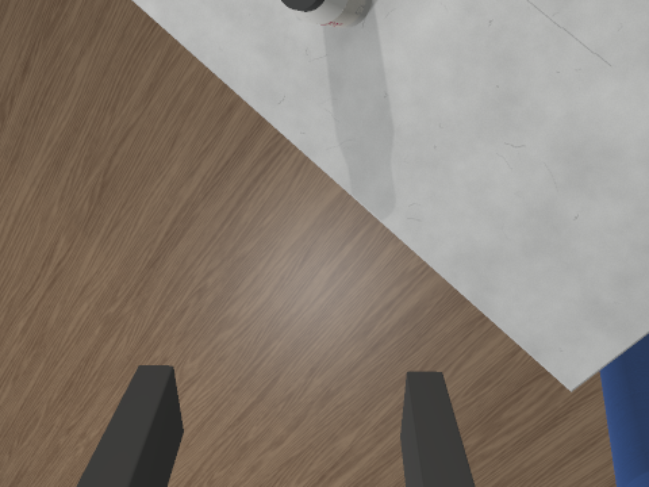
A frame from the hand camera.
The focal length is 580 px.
[request] In this image, which is closer: the point at (307, 199) or the point at (34, 418)?
A. the point at (307, 199) B. the point at (34, 418)
[reply] A
[request] Guess how far the point at (203, 137) is from the lens.
A. 1.41 m B. 0.73 m
[reply] A
[request] How far into the scene is the point at (234, 422), counting from the camera?
A. 1.63 m B. 0.97 m C. 2.74 m D. 0.58 m
[reply] A
[request] At what distance from the camera does the point at (81, 395) appear?
A. 1.82 m B. 4.20 m C. 2.77 m D. 1.20 m
[reply] A
[request] I'm trying to figure out if the point at (4, 0) or the point at (423, 176) is closer to the camera. Which?
A. the point at (4, 0) B. the point at (423, 176)
[reply] B
